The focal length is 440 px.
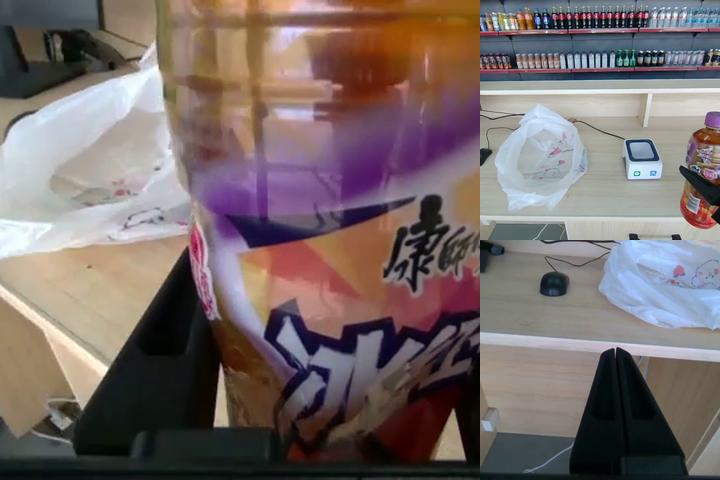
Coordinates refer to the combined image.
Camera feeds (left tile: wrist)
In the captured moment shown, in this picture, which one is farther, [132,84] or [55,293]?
[132,84]

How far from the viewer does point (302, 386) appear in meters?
0.076

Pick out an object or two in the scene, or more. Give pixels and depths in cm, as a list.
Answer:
- bottle (357, 219): 6.0 cm

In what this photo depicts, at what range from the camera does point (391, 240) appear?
61 mm

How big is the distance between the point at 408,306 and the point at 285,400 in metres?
0.029

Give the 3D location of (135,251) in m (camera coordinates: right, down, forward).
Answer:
(-0.081, 0.009, 0.360)

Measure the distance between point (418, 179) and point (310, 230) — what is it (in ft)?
0.054

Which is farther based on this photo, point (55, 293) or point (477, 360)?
point (55, 293)

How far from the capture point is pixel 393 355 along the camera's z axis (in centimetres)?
7.0

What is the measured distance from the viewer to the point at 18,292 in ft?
1.101

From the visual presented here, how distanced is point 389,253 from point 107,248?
1.094 feet

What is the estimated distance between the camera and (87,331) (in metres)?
0.296

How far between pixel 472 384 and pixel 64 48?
3.377 feet

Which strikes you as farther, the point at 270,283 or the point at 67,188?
the point at 67,188

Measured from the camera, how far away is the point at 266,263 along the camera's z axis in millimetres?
68

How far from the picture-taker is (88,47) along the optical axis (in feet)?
3.049

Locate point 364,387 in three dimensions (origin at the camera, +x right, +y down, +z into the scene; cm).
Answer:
(2.2, 2.5, 7.3)

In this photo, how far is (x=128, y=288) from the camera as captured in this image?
12.83 inches
